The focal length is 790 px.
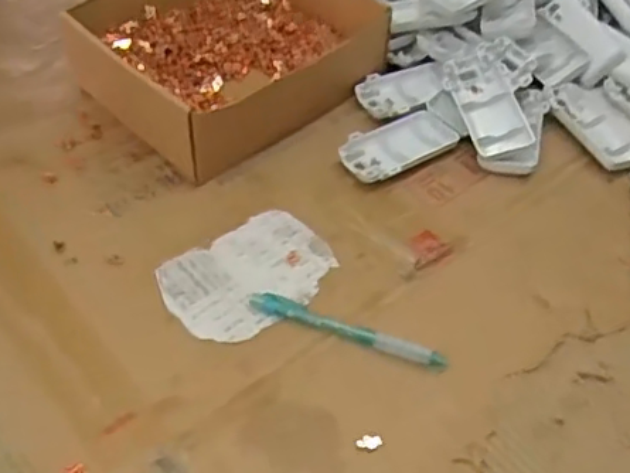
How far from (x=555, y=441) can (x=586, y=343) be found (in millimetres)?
79

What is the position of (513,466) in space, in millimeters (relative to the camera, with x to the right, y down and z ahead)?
(115, 133, 459)

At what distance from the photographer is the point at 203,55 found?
0.67 m

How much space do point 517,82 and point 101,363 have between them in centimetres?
39.3

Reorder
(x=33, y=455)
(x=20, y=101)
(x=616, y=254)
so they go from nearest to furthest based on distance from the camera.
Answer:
(x=33, y=455), (x=616, y=254), (x=20, y=101)

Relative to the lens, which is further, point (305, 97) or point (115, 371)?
point (305, 97)

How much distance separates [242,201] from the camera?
0.58 meters

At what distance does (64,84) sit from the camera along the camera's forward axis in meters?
0.65

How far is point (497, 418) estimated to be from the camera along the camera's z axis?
478mm

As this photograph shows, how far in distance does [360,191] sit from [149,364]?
20.6cm

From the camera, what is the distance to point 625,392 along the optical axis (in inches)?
19.58

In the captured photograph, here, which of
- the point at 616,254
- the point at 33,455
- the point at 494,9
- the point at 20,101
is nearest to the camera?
the point at 33,455

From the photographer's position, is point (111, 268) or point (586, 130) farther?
point (586, 130)

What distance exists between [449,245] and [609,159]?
16.3 centimetres

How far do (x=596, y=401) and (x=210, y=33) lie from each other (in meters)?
0.43

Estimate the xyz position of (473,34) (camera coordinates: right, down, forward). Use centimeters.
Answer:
(13.7, -17.4, 68.5)

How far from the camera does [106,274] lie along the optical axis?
0.53 m

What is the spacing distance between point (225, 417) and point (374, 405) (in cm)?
8.9

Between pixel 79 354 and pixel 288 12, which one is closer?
pixel 79 354

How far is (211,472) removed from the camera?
442mm

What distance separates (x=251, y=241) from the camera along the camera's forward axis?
0.56m

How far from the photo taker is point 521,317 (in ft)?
1.73

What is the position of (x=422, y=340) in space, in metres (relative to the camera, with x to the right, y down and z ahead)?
(0.069, 0.067, 0.509)
